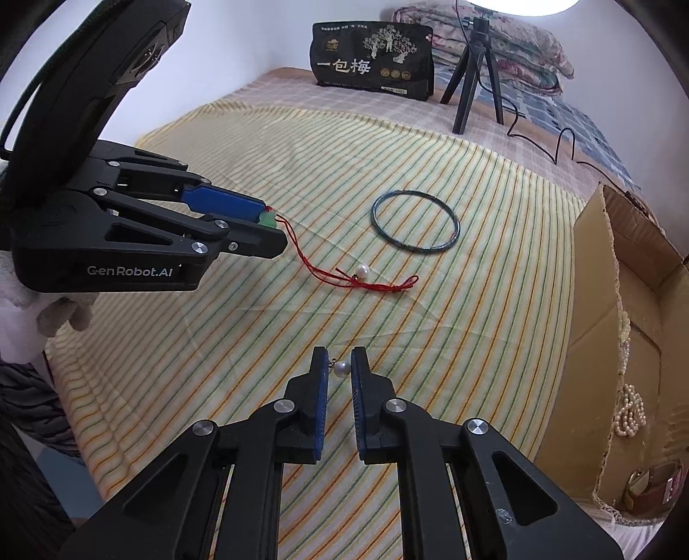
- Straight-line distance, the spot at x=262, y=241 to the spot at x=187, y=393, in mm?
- 102 mm
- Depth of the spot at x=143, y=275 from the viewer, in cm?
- 7.2 cm
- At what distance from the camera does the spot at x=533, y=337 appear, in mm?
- 136 mm
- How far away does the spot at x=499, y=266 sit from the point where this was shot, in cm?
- 16.6 cm
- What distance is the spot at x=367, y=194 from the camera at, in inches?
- 8.3 in
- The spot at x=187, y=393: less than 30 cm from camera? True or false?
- true
